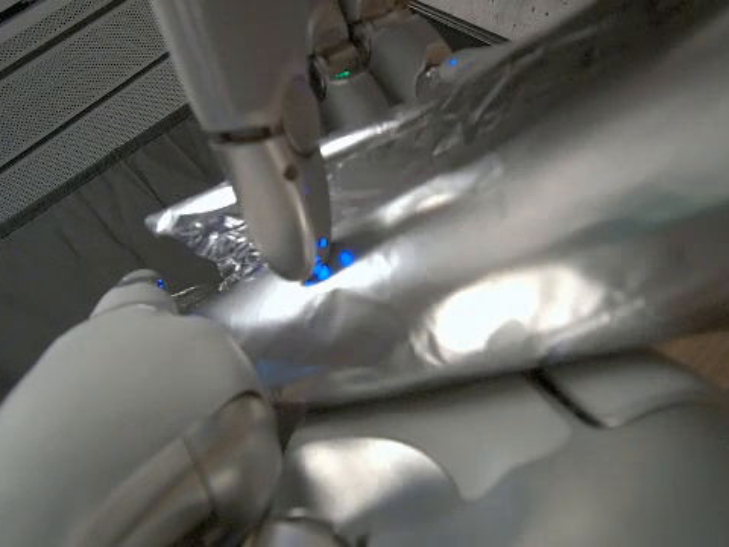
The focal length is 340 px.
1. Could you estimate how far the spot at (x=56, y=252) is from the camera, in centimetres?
It's roughly 57.1 cm from the lens.
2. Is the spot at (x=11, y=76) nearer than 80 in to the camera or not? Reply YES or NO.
YES.
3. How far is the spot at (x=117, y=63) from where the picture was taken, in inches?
The spot at (x=117, y=63) sits about 45.9 in away.
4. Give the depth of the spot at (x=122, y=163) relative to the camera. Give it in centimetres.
Somewhere near 65.7 cm.
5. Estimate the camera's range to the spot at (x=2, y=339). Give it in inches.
I'd say 20.0 in.
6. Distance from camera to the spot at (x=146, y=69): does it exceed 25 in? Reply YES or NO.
YES.
